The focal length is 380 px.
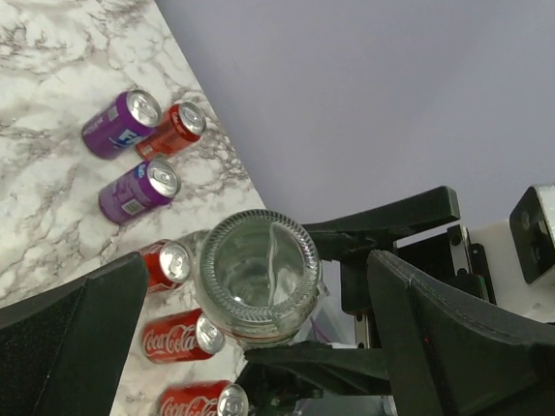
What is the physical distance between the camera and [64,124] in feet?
1.738

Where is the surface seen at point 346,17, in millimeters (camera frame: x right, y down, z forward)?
(124, -342, 681)

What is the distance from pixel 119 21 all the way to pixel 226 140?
11.65 inches

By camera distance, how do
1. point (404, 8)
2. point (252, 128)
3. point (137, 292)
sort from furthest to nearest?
point (252, 128), point (404, 8), point (137, 292)

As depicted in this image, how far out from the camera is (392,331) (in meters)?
0.120

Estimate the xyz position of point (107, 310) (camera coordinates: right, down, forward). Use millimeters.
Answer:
(-50, 30, 112)

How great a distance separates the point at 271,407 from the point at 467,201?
52.5 centimetres

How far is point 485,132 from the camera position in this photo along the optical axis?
659 mm

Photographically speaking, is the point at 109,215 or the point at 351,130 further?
the point at 351,130

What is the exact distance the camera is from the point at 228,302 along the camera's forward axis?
17.0cm

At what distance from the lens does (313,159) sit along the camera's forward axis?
2.682 ft

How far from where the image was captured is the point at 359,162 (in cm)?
77.6

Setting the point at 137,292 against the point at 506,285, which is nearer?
the point at 137,292

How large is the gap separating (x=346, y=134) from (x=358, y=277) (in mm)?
544

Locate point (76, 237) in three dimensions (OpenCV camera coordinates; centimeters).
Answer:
(-26.5, 3.9, 49.4)

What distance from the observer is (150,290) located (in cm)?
47.4

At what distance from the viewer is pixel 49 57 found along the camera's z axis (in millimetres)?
544

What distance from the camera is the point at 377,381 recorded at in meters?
0.221

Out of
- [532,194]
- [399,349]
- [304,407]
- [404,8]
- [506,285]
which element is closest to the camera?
[399,349]

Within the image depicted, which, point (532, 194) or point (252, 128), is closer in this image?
point (532, 194)

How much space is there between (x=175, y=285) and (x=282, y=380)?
312 millimetres

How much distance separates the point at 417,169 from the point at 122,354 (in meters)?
0.701

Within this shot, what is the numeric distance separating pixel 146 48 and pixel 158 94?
3.76 inches
